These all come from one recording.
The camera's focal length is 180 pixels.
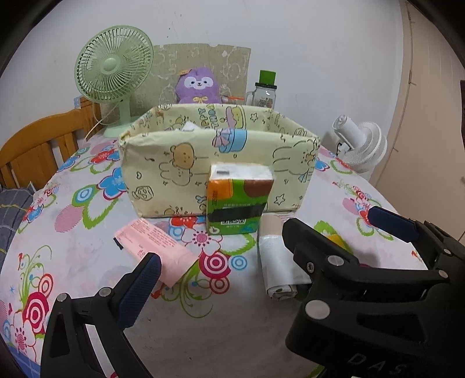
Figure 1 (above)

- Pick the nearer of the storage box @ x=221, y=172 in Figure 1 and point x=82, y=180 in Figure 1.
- The storage box @ x=221, y=172 in Figure 1.
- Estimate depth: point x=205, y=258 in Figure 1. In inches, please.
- 6.2in.
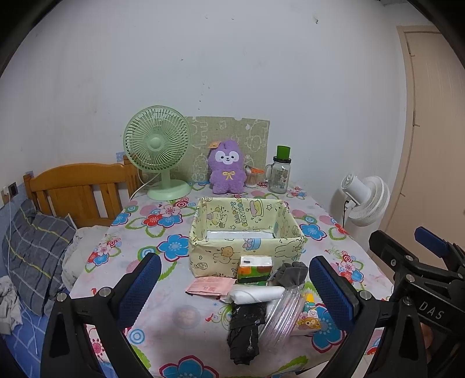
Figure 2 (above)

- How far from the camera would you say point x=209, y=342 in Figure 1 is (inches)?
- 3.9in.
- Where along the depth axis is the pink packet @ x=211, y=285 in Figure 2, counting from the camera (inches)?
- 10.4in.
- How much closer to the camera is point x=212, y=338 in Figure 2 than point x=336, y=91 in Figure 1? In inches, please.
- 16.9in.
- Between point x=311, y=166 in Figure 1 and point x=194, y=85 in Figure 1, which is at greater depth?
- Point x=194, y=85 in Figure 1.
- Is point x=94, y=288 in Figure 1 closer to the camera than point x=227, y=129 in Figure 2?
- Yes.
